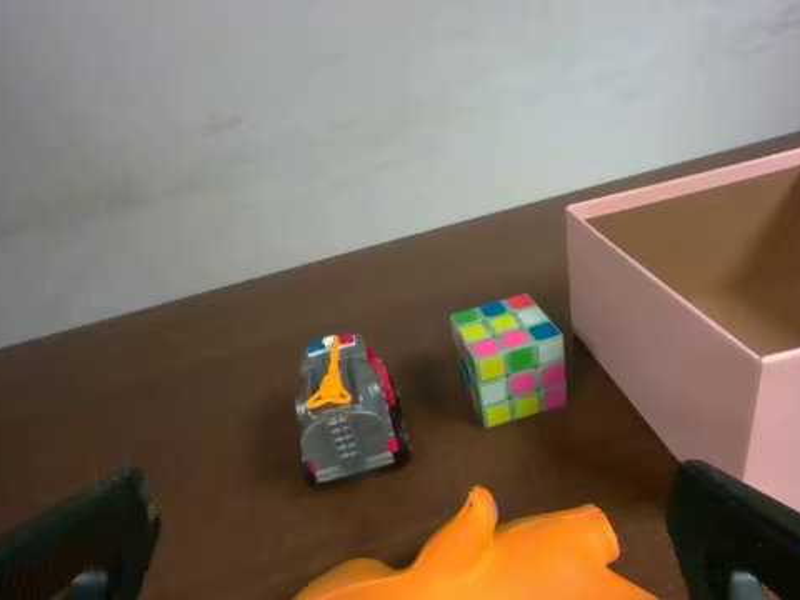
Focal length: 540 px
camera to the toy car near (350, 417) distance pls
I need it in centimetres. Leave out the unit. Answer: 29.0
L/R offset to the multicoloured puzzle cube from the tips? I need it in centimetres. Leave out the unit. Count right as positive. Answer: 5.5
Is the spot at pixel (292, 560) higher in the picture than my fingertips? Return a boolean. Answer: false
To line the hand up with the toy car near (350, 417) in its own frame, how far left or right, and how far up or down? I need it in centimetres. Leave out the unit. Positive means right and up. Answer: [-3.5, -11.1]
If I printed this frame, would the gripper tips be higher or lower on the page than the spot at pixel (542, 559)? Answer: higher
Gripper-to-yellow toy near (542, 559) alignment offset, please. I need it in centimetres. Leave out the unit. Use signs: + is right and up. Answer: [5.0, -11.1]
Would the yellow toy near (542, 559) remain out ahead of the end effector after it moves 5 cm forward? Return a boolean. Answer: true
